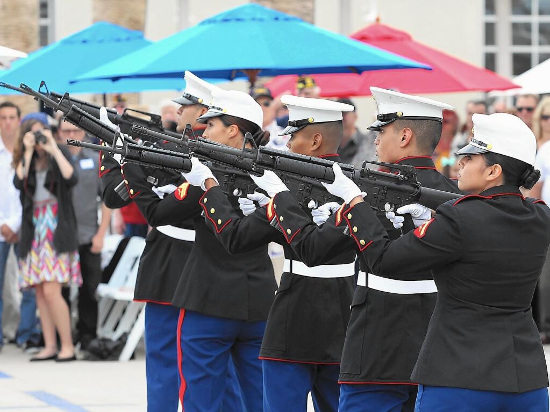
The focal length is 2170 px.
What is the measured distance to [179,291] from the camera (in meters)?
10.3

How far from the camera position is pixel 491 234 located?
7.21 meters

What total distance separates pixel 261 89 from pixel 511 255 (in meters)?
11.6

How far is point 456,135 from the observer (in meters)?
23.6

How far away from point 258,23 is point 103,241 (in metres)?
2.80

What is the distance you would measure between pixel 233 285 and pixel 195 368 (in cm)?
43

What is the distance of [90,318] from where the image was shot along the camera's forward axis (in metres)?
18.2

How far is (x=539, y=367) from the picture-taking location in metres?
7.36

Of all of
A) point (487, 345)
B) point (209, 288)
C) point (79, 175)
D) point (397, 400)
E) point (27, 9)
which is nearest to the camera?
point (487, 345)

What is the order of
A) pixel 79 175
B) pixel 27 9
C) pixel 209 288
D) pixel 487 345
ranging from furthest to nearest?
pixel 27 9 → pixel 79 175 → pixel 209 288 → pixel 487 345

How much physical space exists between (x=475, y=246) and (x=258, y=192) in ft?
8.16

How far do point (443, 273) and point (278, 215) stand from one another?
142cm

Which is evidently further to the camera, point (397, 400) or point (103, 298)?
point (103, 298)

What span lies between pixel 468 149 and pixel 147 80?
1308 centimetres

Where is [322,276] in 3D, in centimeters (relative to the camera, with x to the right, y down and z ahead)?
(20, 30, 927)

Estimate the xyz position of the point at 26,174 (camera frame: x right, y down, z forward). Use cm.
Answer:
(-201, -26, 1753)

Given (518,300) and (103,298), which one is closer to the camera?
(518,300)

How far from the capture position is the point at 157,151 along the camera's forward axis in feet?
32.5

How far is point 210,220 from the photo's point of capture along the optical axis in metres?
9.39

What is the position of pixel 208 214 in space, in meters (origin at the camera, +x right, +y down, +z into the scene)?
(-0.29, 0.03, 9.39)

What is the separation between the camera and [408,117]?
8.69 meters

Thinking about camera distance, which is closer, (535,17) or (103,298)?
(103,298)

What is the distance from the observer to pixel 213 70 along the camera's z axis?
612 inches
